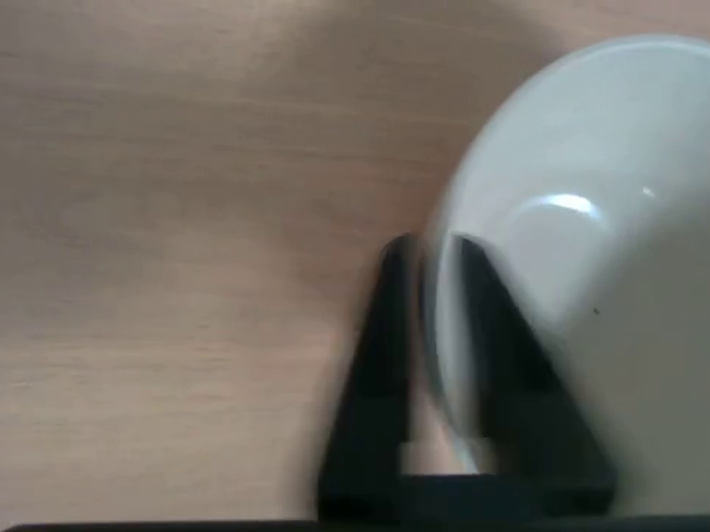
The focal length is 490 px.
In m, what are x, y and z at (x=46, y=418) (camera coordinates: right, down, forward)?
(-0.087, 0.043, 0.142)

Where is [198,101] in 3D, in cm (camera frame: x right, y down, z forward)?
(-4.7, -5.0, 15.0)

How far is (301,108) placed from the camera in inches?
6.11

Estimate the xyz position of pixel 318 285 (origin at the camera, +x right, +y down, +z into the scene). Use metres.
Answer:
(-0.011, 0.006, 0.156)

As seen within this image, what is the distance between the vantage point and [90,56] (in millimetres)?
145

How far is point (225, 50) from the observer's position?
15.2cm

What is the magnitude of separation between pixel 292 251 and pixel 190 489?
7.9 cm

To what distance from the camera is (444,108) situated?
16.3cm

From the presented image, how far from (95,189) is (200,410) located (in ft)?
0.23

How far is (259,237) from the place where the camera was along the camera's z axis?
0.501 feet

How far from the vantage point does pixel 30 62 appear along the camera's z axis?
143 mm

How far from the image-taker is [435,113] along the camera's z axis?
163 mm

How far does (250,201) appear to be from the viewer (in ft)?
0.50

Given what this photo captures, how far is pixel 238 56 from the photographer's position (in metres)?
0.15

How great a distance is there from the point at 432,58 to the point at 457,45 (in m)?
0.01

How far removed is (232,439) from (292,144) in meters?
0.09

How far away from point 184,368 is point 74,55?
3.77 inches
